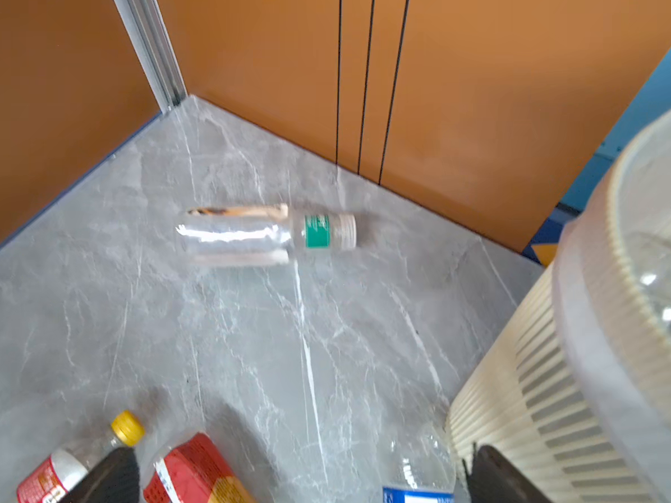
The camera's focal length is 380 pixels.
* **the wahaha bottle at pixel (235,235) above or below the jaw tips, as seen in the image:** above
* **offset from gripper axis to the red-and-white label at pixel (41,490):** left by 21.1 cm, down by 21.3 cm
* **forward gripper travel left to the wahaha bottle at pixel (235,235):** 36.0 cm
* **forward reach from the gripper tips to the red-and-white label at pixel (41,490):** 13.2 cm
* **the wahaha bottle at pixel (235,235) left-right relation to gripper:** left
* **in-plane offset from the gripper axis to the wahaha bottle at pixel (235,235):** left by 7.9 cm, down by 10.6 cm
